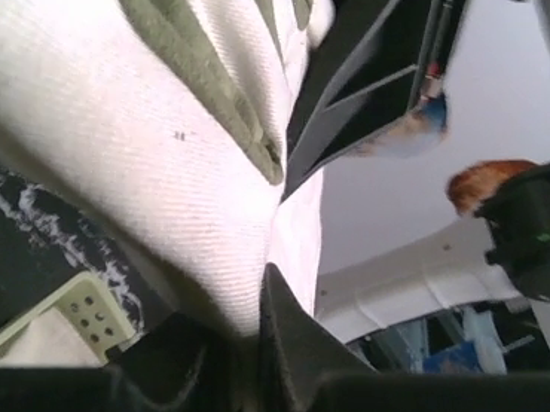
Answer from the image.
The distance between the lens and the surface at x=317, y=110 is 19.5cm.
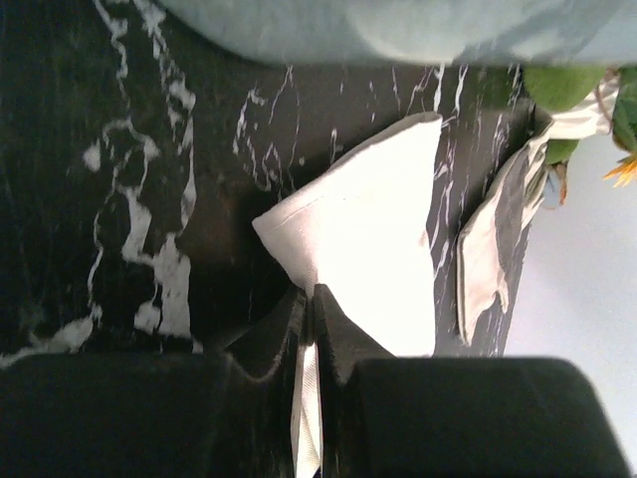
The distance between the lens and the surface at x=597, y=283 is 57.2cm.
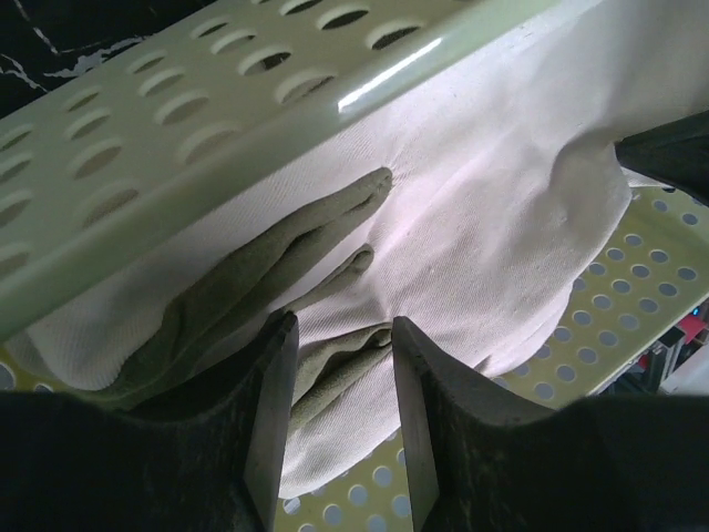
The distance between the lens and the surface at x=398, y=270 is 14.7cm.
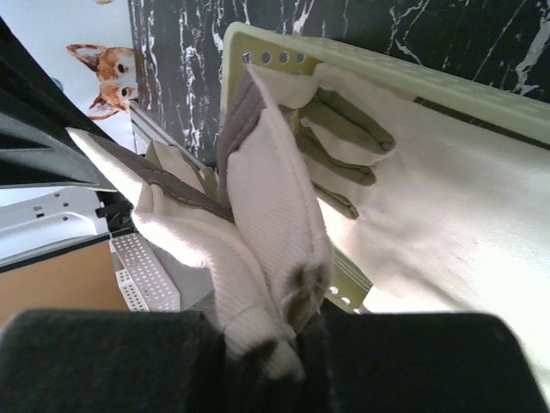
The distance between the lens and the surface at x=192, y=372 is 3.1cm.
